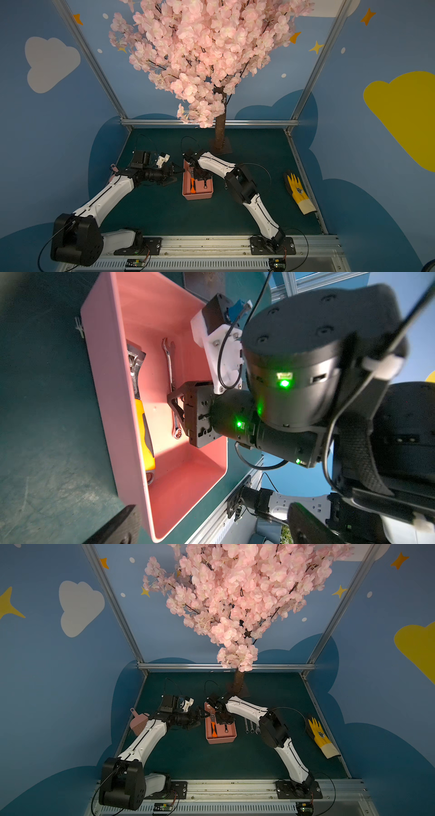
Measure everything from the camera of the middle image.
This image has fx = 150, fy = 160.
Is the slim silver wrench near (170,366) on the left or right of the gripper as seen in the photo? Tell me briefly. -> It's left for the slim silver wrench near (170,366).
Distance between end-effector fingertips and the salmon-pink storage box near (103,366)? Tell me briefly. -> The salmon-pink storage box near (103,366) is 0.142 metres away.
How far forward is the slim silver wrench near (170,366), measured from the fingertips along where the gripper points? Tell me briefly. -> Roughly 0.178 metres.
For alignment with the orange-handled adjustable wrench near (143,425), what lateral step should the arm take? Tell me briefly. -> Estimate: 0.093 metres left.
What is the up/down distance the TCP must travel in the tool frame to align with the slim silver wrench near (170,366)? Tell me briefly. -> Looks like 0.042 metres up.
